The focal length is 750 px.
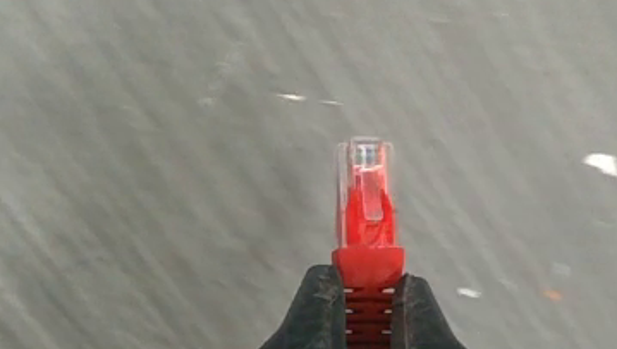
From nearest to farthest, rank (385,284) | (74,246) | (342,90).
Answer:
(385,284) → (74,246) → (342,90)

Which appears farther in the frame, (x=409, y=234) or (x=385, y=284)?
(x=409, y=234)

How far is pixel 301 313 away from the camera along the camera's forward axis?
11.3 centimetres

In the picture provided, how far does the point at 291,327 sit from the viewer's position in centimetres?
10.8

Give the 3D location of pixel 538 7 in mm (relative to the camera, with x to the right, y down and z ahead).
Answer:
(73, -53, 230)

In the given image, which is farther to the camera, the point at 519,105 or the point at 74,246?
the point at 519,105

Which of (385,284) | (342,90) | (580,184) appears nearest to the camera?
(385,284)

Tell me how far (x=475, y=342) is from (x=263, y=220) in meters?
0.075

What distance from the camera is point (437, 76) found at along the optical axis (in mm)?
219

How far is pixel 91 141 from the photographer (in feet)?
0.632

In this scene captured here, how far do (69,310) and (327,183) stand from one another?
7.4 cm

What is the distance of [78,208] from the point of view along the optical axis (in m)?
0.191

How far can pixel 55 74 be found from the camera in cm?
19.1

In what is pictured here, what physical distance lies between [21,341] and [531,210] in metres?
0.148

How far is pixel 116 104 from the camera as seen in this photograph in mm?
194

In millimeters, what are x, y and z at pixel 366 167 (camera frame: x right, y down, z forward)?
(11, -1, 138)

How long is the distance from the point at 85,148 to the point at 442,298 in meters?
0.108

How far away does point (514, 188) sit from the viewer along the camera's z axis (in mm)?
226

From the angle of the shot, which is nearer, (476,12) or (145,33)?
(145,33)

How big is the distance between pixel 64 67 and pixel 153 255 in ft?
0.169

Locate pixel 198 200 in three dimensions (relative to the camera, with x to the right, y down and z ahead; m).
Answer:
(-0.028, 0.007, 0.200)

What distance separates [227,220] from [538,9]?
11.7cm

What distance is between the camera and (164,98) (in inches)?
7.79
